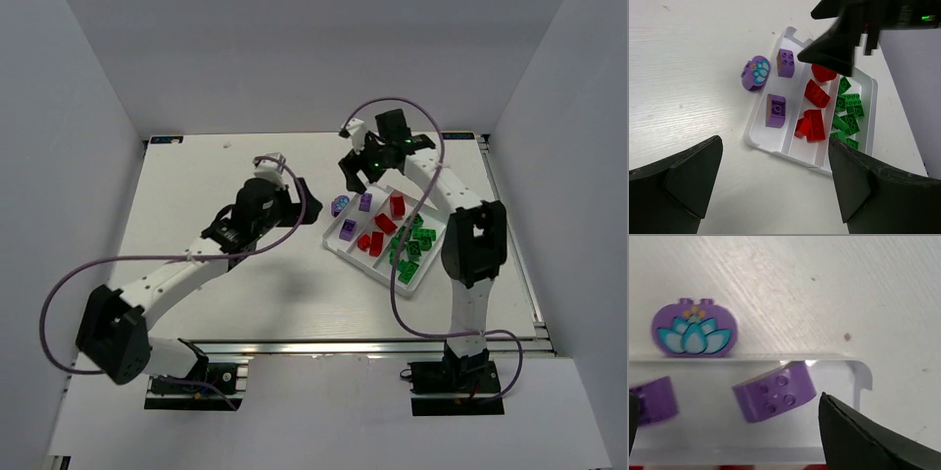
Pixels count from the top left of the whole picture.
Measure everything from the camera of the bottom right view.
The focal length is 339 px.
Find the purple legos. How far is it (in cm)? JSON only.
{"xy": [773, 393], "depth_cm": 26.0}
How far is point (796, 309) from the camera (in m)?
0.276
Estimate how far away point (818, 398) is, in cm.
28.2
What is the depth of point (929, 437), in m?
0.292
